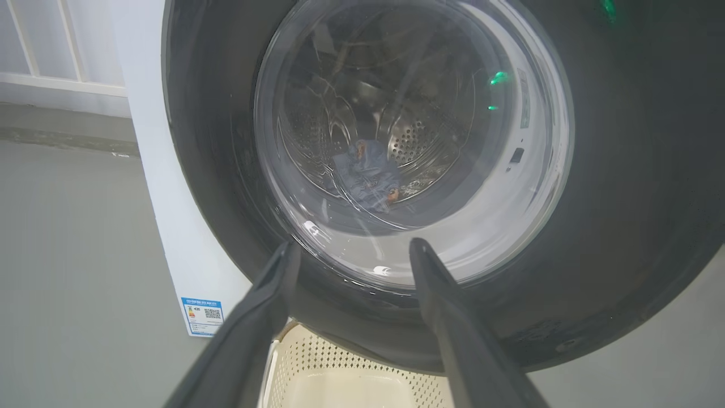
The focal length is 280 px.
Checking: how far is the surface at (x=213, y=306) from my camera right now, in centimetres? Number only. Answer: 46.5
What distance separates the surface at (x=63, y=347) from the surface at (x=180, y=345), in centimetres? Number only. Answer: 20.2
The surface at (x=157, y=135) vs the surface at (x=72, y=312), which is nearer the lens? Answer: surface at (x=157, y=135)
Compute the depth of the surface at (x=145, y=344) in camera coordinates. Measure in centimetres. Number only. Answer: 49.8
How far does the surface at (x=145, y=344) sit from the surface at (x=213, y=306), in centimetres? Number only. Answer: 18.0
How long would a straight line from the surface at (x=72, y=312) to the surface at (x=157, y=135) be, in centimetres? Number only. Answer: 50.1
How much distance separates the camera from the surface at (x=180, y=345), in centimetres? Number only. Answer: 50.9
What is the depth value of the surface at (x=386, y=381), in centimetres? Number only. Answer: 52.1
